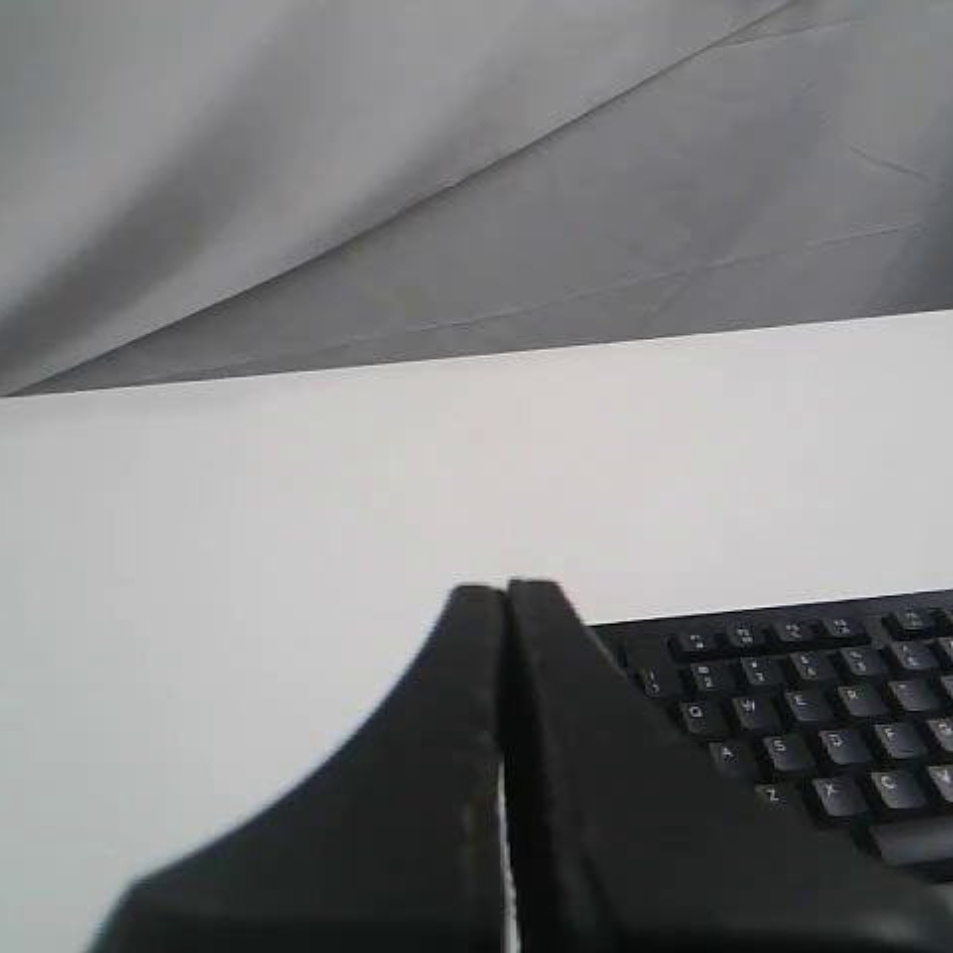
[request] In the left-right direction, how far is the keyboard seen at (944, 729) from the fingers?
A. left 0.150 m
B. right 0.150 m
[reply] B
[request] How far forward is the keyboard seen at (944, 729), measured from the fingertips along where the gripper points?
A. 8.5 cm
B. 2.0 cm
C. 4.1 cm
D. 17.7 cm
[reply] D
